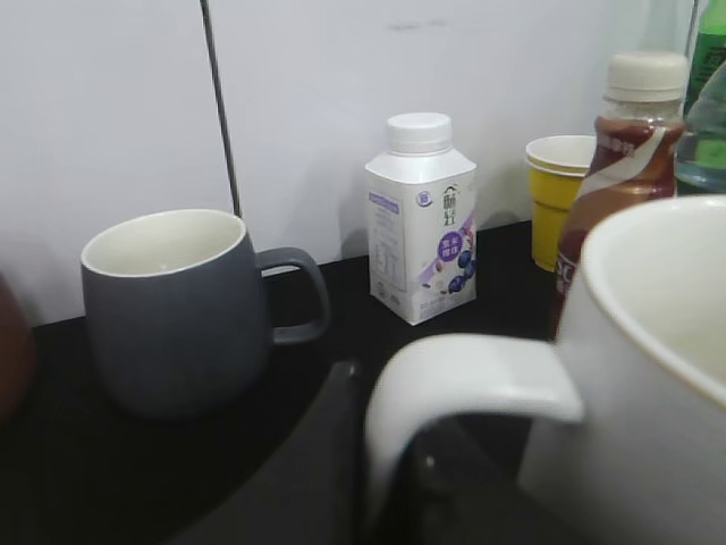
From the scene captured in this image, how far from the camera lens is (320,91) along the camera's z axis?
38.2 centimetres

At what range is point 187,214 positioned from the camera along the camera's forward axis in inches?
12.38

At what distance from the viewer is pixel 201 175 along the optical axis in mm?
373

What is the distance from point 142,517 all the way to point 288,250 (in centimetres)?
13.8

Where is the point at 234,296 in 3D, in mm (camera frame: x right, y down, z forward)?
(-63, 21, 272)

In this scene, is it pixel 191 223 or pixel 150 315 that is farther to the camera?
pixel 191 223

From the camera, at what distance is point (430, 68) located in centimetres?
40.7

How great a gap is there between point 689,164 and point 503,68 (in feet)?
0.512

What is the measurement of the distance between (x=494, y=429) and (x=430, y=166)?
14.8cm

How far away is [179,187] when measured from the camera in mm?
371

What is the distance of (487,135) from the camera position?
447 mm

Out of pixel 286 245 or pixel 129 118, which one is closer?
pixel 129 118

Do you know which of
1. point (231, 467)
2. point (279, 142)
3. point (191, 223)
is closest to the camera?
point (231, 467)

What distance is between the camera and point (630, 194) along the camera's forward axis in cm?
25.9

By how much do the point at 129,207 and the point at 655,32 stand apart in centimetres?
44.2

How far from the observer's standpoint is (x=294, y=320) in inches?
14.09

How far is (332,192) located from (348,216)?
0.91 inches

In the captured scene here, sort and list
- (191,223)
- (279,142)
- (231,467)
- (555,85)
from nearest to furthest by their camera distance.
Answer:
1. (231,467)
2. (191,223)
3. (279,142)
4. (555,85)

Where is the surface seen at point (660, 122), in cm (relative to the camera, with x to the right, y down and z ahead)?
(13.3, -5.9, 25.1)

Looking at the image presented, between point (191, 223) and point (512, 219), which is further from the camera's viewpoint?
point (512, 219)

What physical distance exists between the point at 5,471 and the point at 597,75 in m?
0.483

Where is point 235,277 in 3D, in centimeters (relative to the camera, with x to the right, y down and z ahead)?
(-6.2, 1.2, 27.2)

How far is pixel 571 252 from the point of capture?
0.282 m
